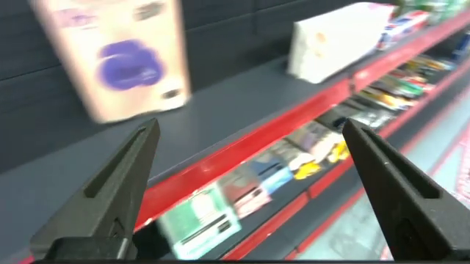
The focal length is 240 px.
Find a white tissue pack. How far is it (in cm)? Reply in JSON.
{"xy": [334, 40], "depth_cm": 40.2}
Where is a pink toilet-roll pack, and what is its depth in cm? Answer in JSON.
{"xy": [117, 59], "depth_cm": 33.9}
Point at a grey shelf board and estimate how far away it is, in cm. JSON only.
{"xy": [220, 109], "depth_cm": 41.1}
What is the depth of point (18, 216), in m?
0.286
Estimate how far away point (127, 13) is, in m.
0.309
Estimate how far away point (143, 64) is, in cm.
35.5
